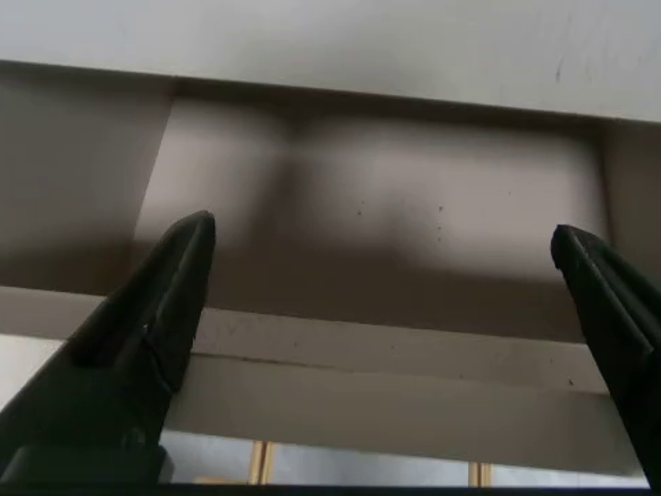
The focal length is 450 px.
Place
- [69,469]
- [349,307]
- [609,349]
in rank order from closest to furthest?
[69,469] < [609,349] < [349,307]

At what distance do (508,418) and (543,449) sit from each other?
1.1 centimetres

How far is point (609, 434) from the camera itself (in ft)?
0.341

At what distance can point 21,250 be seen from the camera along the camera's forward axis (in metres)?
0.203

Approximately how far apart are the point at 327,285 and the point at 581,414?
180mm

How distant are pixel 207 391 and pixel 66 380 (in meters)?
0.041

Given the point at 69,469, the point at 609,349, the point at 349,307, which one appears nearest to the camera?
the point at 69,469

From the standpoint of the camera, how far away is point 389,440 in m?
0.106

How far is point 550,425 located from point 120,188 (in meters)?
0.247

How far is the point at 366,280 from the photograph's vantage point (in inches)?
10.93

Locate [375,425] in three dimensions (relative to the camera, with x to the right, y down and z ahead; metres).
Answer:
(0.011, 0.042, 0.107)

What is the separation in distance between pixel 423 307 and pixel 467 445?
0.169 meters

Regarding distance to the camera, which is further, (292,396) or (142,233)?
(142,233)

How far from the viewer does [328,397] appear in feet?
0.356

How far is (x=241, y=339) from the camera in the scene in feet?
0.388

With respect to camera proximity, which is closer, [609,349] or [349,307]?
[609,349]

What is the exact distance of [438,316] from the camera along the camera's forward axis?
270 millimetres

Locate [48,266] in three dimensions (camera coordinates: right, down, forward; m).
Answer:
(-0.132, 0.009, 0.218)

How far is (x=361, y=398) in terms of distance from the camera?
0.108 meters

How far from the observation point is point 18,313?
12.4 centimetres

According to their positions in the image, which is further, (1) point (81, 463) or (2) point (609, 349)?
(2) point (609, 349)

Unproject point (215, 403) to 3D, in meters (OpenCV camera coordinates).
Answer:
(-0.027, 0.037, 0.109)
